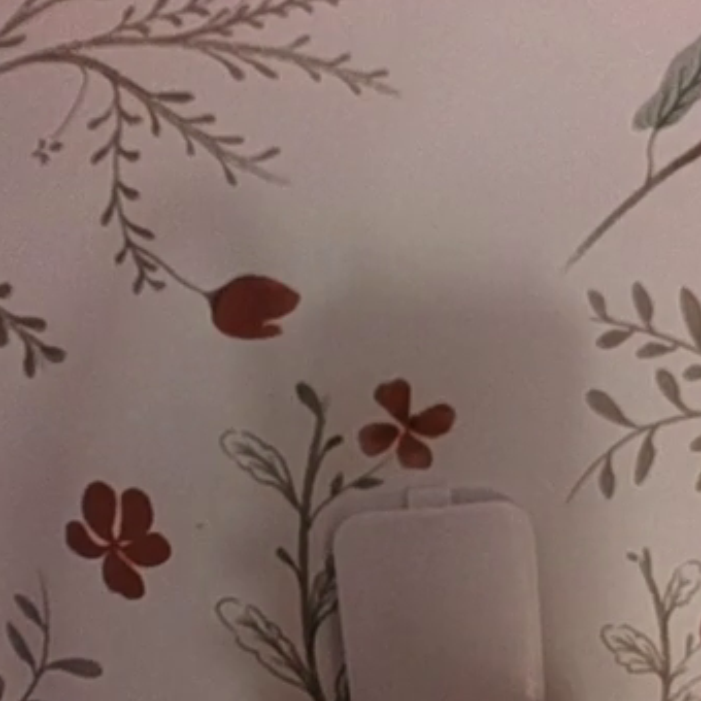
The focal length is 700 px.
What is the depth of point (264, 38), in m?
0.088
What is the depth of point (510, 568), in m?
0.096
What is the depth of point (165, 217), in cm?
9.1
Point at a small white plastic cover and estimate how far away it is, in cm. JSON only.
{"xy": [438, 561], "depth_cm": 9.6}
